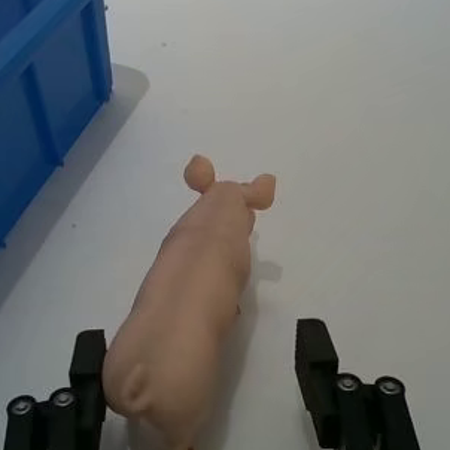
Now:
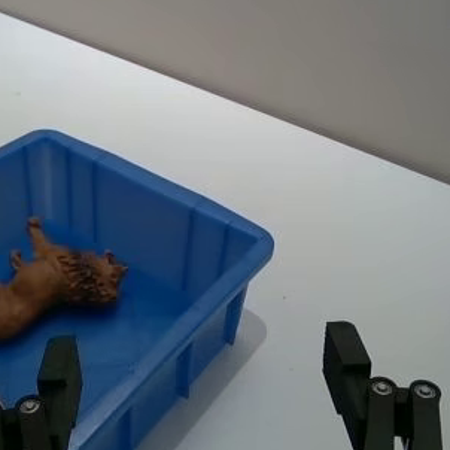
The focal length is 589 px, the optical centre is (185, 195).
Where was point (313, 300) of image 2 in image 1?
[197, 44]
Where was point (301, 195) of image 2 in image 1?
out of view
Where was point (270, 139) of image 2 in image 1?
out of view
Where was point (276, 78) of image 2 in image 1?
out of view
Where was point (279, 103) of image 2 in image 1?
out of view
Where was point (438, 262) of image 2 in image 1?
out of view
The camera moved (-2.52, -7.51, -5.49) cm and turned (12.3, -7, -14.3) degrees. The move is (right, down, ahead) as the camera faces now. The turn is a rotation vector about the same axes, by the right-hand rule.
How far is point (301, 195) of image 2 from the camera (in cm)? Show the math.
Same point in image 1: out of view, so can't triangulate
Depth by eye: about 48.0 cm
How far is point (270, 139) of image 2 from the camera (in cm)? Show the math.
Same point in image 1: out of view, so can't triangulate
Depth by eye: about 54.6 cm
